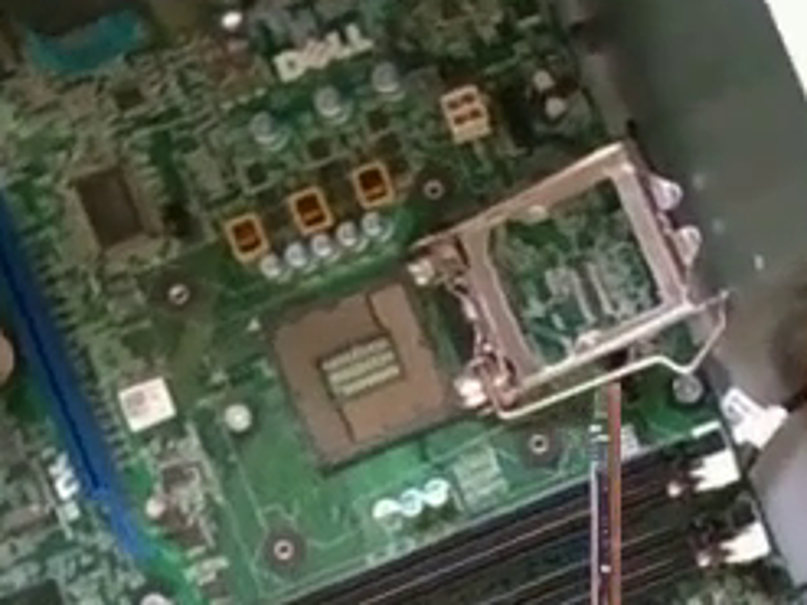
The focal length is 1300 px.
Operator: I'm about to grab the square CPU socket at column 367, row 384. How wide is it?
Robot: 0.039 m
